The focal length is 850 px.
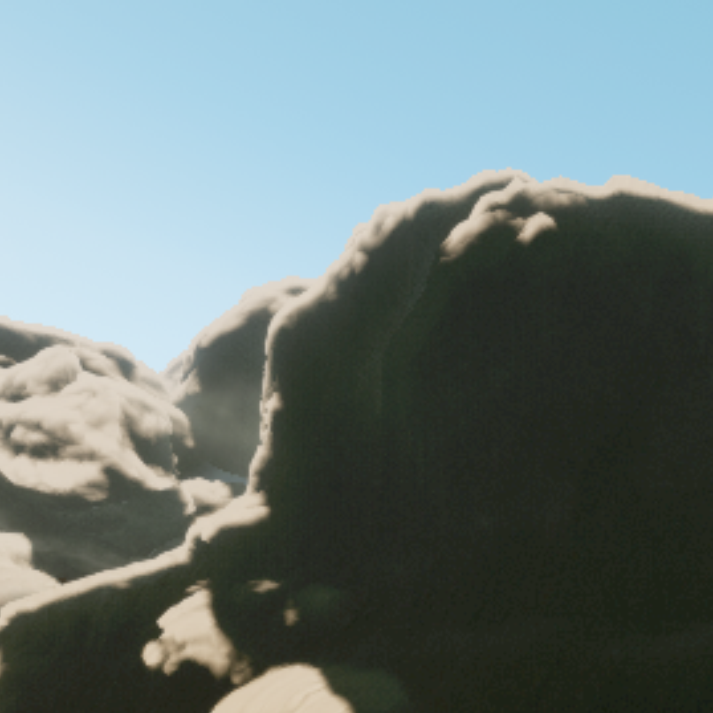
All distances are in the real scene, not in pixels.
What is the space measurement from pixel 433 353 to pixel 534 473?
290 inches

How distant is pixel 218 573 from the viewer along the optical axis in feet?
133

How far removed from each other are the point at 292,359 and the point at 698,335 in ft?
64.7

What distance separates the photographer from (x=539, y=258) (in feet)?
126

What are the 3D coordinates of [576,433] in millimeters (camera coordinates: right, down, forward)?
(10088, 3633, 38163)

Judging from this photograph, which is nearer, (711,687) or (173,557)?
(711,687)

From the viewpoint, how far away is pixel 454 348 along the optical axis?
38.4 m

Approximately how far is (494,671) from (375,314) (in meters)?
18.3

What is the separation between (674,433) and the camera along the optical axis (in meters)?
38.6

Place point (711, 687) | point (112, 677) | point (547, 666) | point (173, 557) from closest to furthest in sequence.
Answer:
point (711, 687) < point (547, 666) < point (112, 677) < point (173, 557)

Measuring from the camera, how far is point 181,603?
38.8 meters

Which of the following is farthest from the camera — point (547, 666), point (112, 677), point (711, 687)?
point (112, 677)

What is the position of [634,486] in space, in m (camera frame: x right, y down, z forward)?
(12.77, 6.00, 37.65)

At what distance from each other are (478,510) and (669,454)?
947 centimetres

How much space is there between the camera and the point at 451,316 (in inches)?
1495

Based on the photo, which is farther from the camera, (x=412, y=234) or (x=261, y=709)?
(x=412, y=234)

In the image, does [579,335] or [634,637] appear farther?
[579,335]

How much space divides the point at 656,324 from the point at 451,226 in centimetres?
1058

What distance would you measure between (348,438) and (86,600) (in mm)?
14748

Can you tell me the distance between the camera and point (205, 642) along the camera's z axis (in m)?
36.1

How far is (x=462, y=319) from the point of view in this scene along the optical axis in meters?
38.0

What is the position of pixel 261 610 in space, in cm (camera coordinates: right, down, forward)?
(-438, 1184, 3802)

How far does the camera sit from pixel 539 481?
129 feet
